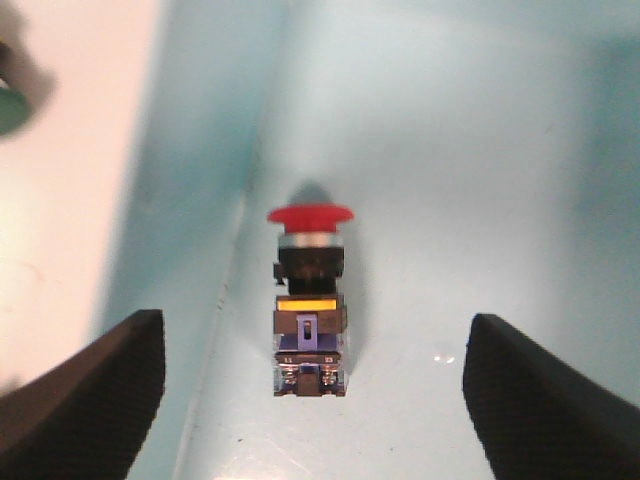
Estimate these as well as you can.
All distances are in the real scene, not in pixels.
d(pixel (579,167), pixel (526,83)): 4.7 cm
farther from camera (pixel (622,294) vs pixel (133,268)): pixel (622,294)
pixel (456,141) distance from lens: 24.1 cm
pixel (133,268) ↔ pixel (505,224) distance: 16.9 cm
pixel (505,224) depth (from camera): 23.7 cm
